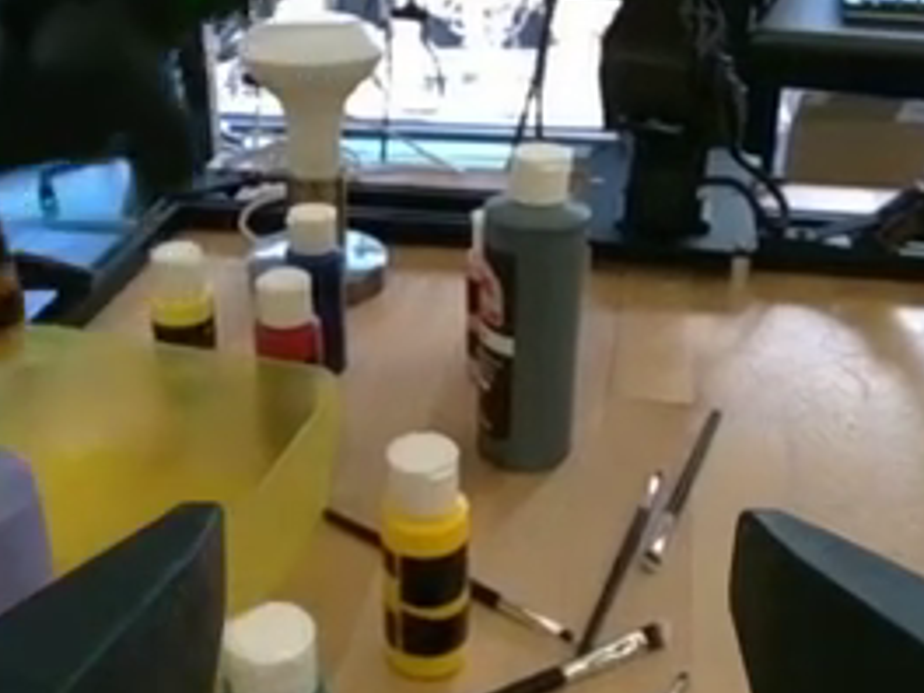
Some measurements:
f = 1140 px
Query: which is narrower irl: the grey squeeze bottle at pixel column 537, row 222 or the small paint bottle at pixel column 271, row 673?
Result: small paint bottle
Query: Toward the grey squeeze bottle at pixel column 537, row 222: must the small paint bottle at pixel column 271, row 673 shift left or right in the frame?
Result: right
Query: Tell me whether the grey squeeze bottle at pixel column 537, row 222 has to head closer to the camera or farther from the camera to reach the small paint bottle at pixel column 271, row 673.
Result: closer
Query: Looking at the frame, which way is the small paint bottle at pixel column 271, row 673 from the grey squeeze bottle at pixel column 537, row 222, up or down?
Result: down
